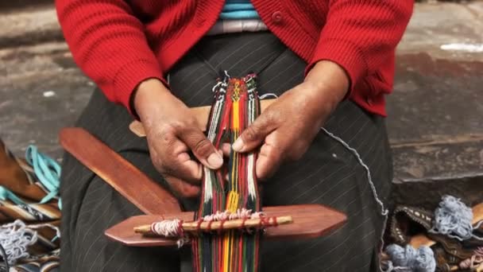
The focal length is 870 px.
- the wooden loom bar at <225, 225> depth from viewpoint: 0.99 meters
- the wooden plank at <298, 228> distance to camera: 1.02 meters
- the wooden plank at <298, 228> long side: 0.28 meters
- line length the wooden plank at <298, 228> to the wooden loom bar at <225, 225>: 0.09 meters
- the wooden loom bar at <225, 225> end-to-end length: 0.18 meters
